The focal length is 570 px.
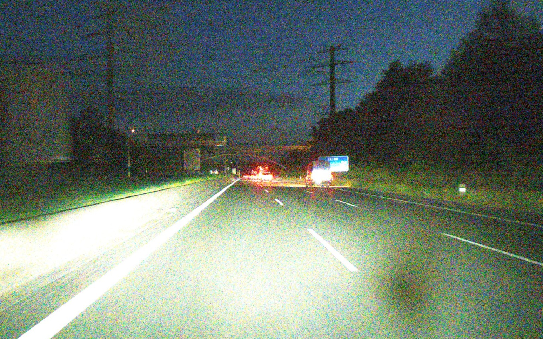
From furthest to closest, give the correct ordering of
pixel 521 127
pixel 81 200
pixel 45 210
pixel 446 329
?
pixel 521 127 → pixel 81 200 → pixel 45 210 → pixel 446 329

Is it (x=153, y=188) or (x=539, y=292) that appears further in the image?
(x=153, y=188)

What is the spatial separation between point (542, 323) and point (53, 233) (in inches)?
283

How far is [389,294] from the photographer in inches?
283

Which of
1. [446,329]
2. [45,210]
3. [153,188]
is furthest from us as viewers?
[153,188]

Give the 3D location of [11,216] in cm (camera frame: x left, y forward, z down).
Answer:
(364, 784, 63)

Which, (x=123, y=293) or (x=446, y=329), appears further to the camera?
(x=123, y=293)

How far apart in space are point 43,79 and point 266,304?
8.42m

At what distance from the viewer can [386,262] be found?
9.85m

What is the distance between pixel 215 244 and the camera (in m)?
11.8

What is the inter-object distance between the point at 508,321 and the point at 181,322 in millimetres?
3414

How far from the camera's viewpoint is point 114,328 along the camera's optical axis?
5.55 metres

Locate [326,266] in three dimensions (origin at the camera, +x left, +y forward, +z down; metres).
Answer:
(-0.91, 9.37, 1.53)

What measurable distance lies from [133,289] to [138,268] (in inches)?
63.0

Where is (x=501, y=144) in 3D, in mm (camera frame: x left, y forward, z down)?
(-15022, 37316, -1575)

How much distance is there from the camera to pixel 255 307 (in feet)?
21.2

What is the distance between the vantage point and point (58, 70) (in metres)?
12.5

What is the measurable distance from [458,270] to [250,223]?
8471 millimetres

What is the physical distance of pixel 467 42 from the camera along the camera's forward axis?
48235 millimetres

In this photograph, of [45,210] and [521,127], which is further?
[521,127]

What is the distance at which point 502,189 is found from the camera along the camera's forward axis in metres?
31.4

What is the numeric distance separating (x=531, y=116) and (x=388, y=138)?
3870cm

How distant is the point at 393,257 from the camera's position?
10380mm
